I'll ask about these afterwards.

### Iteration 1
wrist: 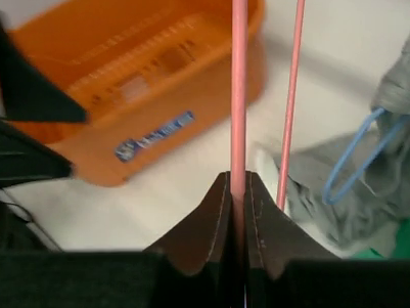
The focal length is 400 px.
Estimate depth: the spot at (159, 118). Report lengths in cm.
Close to 55 centimeters.

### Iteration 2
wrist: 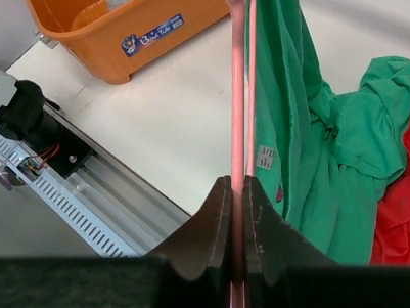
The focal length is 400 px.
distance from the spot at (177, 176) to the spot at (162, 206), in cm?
I'd say 5 centimeters.

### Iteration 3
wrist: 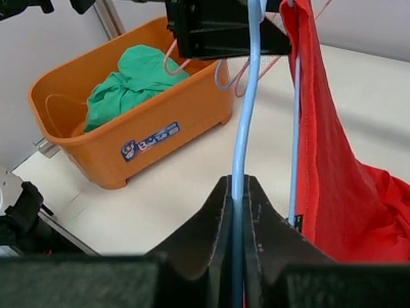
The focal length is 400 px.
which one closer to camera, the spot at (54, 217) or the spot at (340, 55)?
The nearer one is the spot at (54, 217).
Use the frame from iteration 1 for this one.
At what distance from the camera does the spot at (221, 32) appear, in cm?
I'd say 72 centimeters.
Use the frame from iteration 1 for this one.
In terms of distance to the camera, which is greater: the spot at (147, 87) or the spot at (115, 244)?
I think the spot at (147, 87).
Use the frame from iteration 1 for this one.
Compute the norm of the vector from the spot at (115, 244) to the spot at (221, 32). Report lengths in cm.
Estimated: 40 centimeters.
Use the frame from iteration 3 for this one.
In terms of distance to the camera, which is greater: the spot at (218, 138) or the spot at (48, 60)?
The spot at (48, 60) sits farther back.
